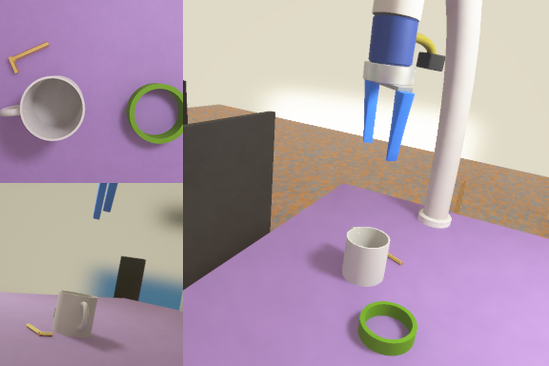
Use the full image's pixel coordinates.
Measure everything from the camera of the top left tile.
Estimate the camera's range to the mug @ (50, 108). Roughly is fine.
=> 15 inches
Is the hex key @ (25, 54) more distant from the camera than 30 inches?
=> no
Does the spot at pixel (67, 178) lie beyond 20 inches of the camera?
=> no
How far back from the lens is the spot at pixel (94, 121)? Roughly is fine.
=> 16 inches
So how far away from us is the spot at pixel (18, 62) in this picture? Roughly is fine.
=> 15 inches
